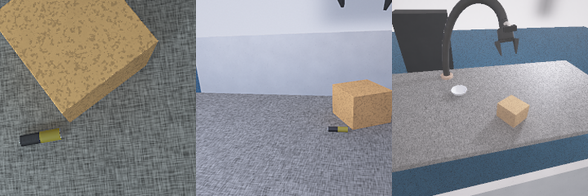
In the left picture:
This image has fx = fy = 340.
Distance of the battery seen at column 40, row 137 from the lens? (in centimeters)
40.5 cm
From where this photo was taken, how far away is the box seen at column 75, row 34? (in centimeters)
34.5 cm
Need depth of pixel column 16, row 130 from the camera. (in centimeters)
42.1 cm
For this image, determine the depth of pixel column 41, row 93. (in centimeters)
42.9 cm
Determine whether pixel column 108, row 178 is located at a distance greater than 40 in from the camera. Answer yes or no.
no
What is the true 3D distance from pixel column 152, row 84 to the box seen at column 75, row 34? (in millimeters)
130 mm
